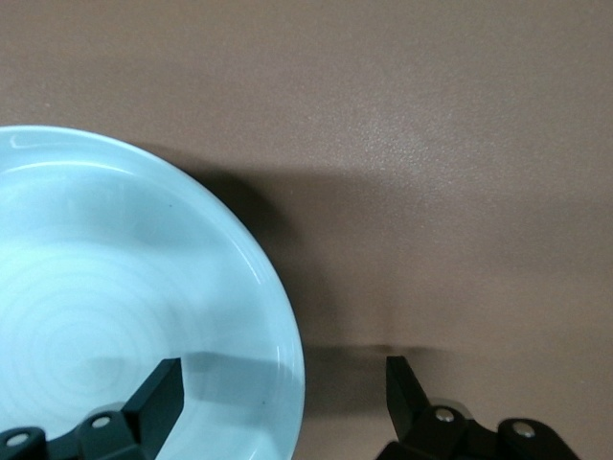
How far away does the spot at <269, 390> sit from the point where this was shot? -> About 0.150m
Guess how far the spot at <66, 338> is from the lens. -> About 0.148m
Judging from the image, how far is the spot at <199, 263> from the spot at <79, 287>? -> About 0.048m
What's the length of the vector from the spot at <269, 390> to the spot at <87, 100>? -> About 0.134m
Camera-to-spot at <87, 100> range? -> About 0.140m
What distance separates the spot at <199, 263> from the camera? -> About 0.146m
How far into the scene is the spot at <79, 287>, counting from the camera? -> About 0.145m
